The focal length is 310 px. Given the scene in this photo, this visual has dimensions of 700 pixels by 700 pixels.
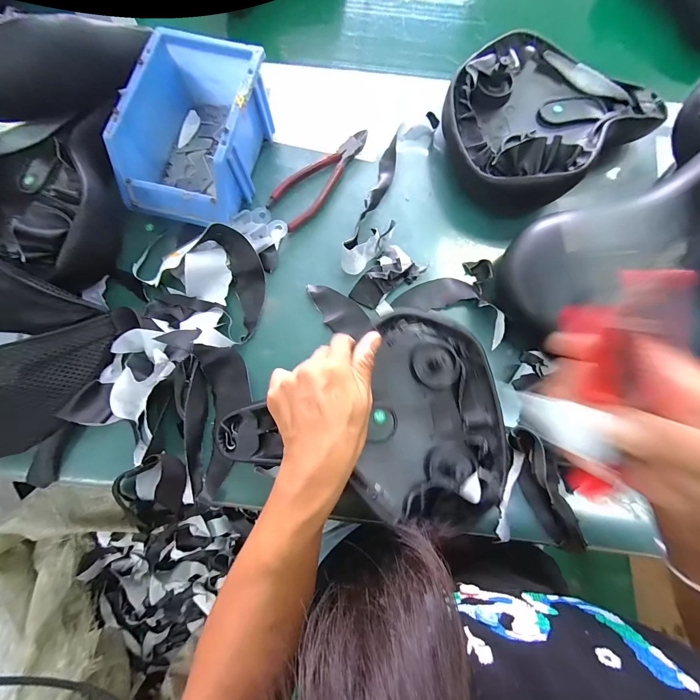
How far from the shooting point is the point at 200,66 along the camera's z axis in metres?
0.34

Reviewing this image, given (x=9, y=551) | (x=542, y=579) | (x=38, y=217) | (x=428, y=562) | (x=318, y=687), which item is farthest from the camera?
(x=9, y=551)

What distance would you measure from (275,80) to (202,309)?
33.3 centimetres

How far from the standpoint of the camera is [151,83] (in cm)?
32.7

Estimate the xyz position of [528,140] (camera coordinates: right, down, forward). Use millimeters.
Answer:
(174, -205, 305)

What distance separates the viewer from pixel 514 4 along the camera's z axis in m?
0.74

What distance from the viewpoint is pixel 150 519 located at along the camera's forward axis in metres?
0.30

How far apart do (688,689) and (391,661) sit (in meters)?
0.12

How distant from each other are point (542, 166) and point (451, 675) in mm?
399

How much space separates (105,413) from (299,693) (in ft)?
0.93

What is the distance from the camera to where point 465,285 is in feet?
1.14

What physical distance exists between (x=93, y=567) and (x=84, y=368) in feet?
1.90

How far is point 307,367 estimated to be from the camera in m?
0.24

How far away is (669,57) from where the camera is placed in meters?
0.46

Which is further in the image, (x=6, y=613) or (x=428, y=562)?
(x=6, y=613)

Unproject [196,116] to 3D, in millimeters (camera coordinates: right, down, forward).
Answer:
(-189, -286, 383)

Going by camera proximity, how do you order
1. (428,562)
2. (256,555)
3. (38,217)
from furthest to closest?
(38,217) > (256,555) > (428,562)

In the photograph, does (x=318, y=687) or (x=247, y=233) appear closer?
(x=318, y=687)

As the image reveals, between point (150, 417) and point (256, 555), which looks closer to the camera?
point (256, 555)

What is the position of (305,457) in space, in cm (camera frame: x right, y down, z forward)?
(-3.2, 7.6, 22.1)

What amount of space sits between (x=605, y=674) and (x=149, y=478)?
1.158 ft

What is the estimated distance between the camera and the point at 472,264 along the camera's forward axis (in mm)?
348

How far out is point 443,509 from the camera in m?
0.24
